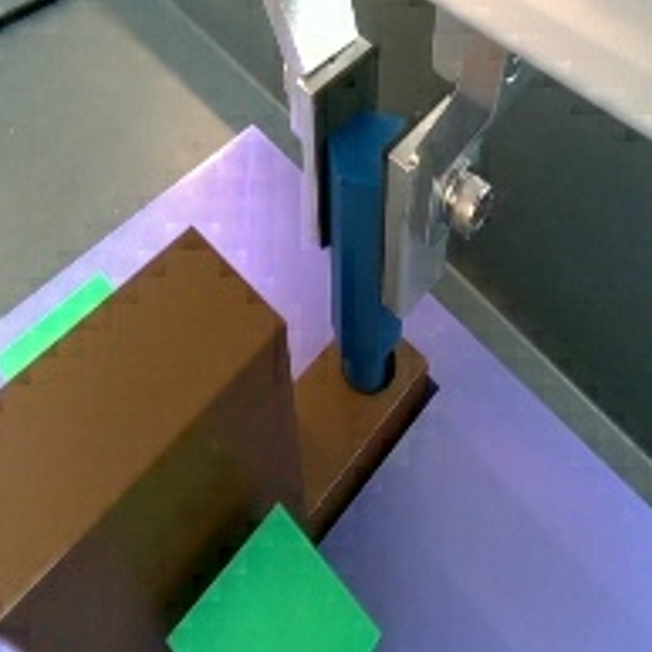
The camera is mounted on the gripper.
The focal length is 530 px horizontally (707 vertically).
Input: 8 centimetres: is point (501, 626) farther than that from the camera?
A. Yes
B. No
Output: A
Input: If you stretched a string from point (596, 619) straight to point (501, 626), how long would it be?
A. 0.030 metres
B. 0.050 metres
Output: A
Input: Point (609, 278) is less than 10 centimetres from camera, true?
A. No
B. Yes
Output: A
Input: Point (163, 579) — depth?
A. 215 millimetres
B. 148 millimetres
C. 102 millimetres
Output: C
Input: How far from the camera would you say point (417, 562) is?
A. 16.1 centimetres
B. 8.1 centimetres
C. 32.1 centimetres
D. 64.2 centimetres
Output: A
